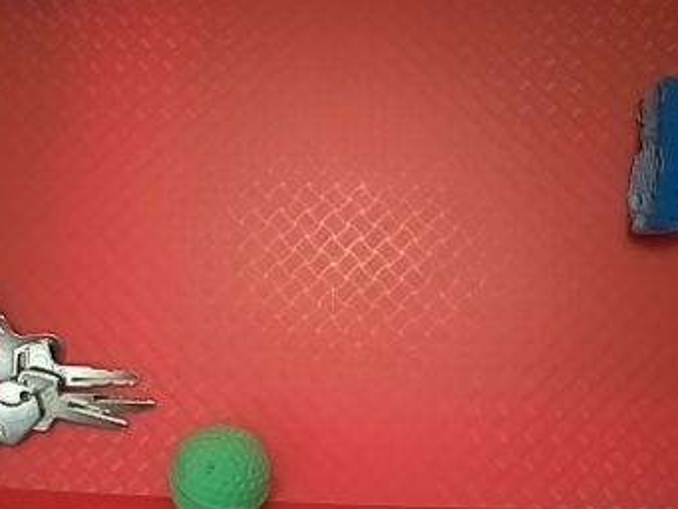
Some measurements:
Operator: Point to the green ball, then give the depth in centimeters.
Robot: (219, 472), 24.7 cm
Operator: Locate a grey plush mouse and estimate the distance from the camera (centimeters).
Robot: not in frame
Operator: What's the range from the camera to the keys? [centimeters]
Robot: approximately 27.0 cm
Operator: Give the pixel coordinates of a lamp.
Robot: not in the image
